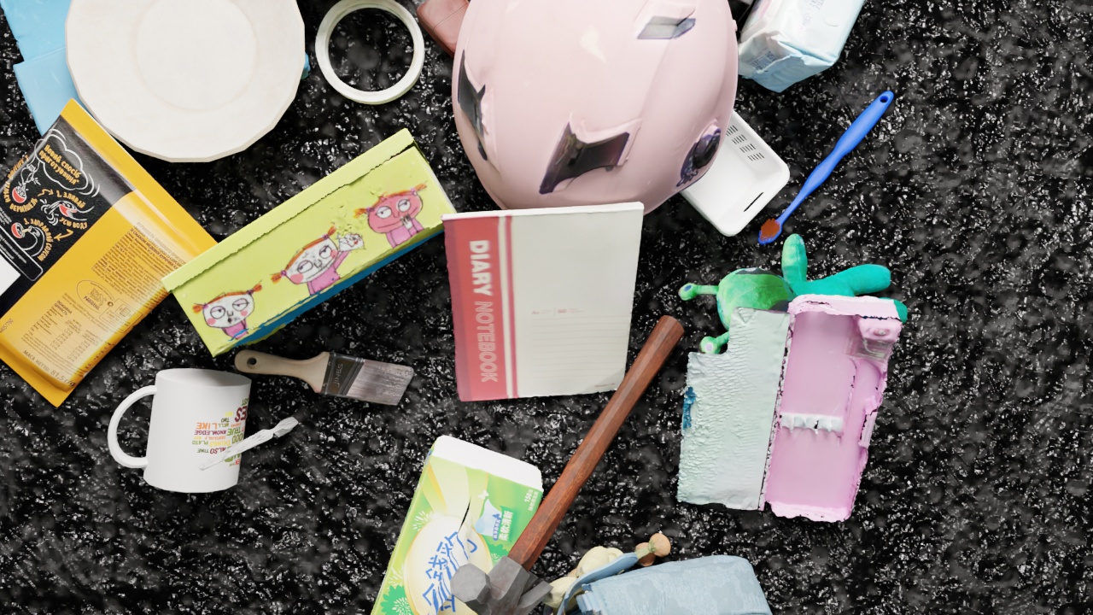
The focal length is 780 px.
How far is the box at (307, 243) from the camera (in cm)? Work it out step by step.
Edge pixels: (191, 321), (434, 172)
Real size: about 23.4 cm
Size in the image = sqrt((434 - 191)^2 + (321 - 172)^2) = 285 px
Depth = focal length * real size / size in the image = 780 * 23.4 / 285 = 64.0 cm
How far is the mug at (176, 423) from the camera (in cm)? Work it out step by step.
Edge pixels: (108, 430), (244, 430)
Real size: about 11.5 cm
Size in the image = 244 - 108 = 136 px
Depth = focal length * real size / size in the image = 780 * 11.5 / 136 = 66.0 cm
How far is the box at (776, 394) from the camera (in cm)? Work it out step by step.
Edge pixels: (684, 401), (882, 401)
Real size: about 17.0 cm
Size in the image = 882 - 684 = 198 px
Depth = focal length * real size / size in the image = 780 * 17.0 / 198 = 67.0 cm
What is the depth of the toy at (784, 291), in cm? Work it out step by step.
Edge pixels: (699, 347), (890, 274)
Real size: about 18.4 cm
Size in the image = sqrt((890 - 699)^2 + (347 - 274)^2) = 204 px
Depth = focal length * real size / size in the image = 780 * 18.4 / 204 = 70.4 cm
